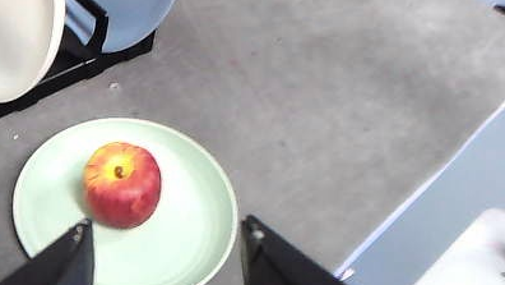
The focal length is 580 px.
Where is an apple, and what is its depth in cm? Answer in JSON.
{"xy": [124, 185], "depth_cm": 48.6}
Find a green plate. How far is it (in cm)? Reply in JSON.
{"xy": [186, 260], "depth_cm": 51.3}
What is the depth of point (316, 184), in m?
0.604
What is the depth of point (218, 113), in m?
0.652
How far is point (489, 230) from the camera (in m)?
0.620
